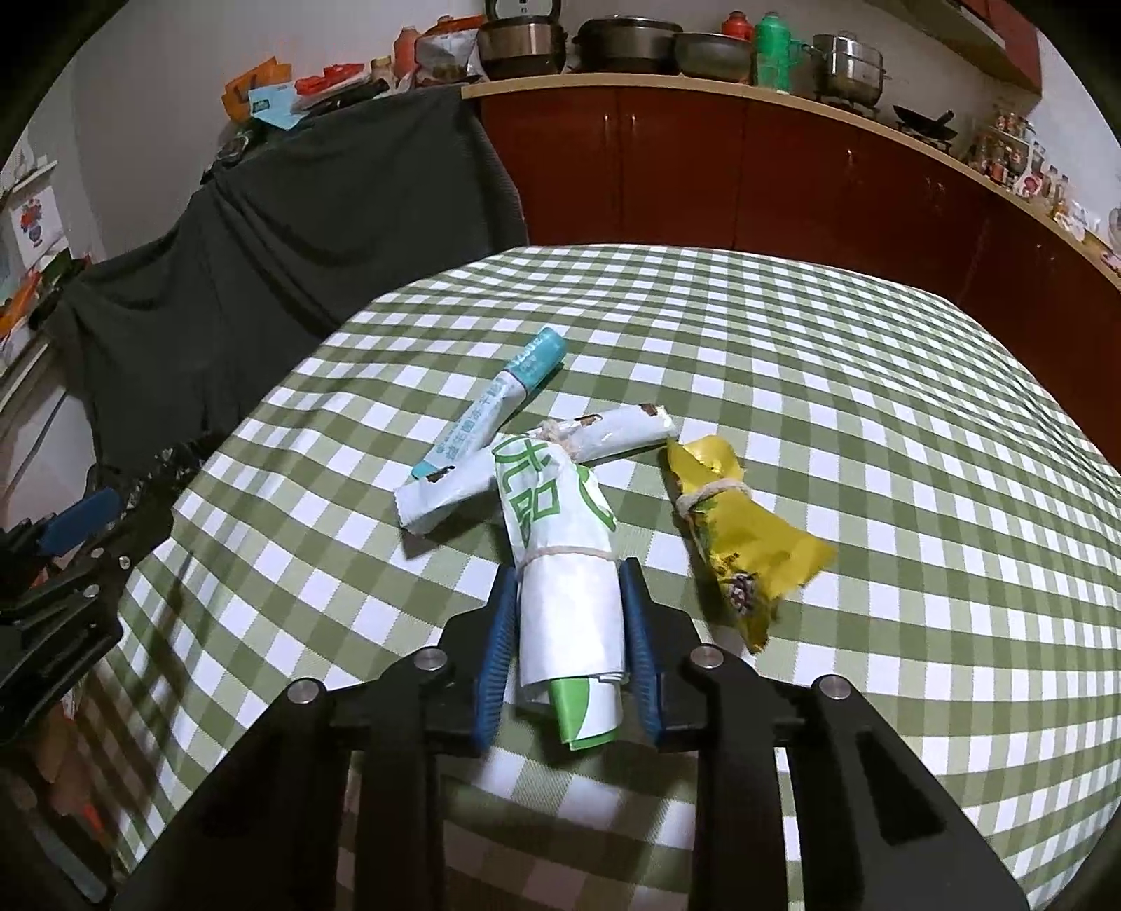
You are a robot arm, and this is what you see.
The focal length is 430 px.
Q: If your gaze crosses the photo side to side and lands on the thicker white-and-green wrapper at (558, 517) earlier than the yellow wrapper at (761, 558), which edge is it heading toward, left or right?
A: Right.
Q: If the image is cropped to the columns between its left edge and the yellow wrapper at (761, 558)'s center, is the thicker white-and-green wrapper at (558, 517)'s center inside the crop?
A: Yes.
